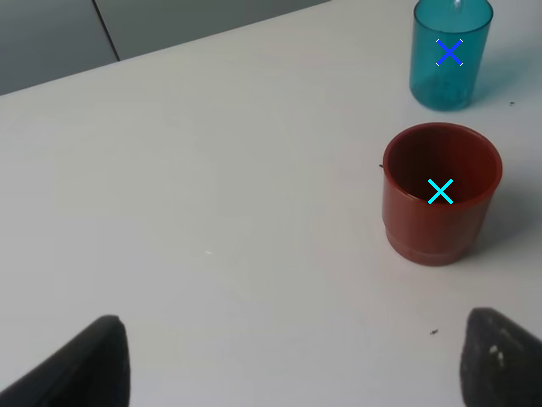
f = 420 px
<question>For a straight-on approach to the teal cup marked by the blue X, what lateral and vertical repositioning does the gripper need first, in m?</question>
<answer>0.186 m right / 0.052 m up.</answer>
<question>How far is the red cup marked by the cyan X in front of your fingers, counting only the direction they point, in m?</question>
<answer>0.283 m.</answer>
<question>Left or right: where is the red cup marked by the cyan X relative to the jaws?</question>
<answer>Right.</answer>
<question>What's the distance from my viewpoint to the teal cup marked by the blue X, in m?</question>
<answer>0.438 m.</answer>
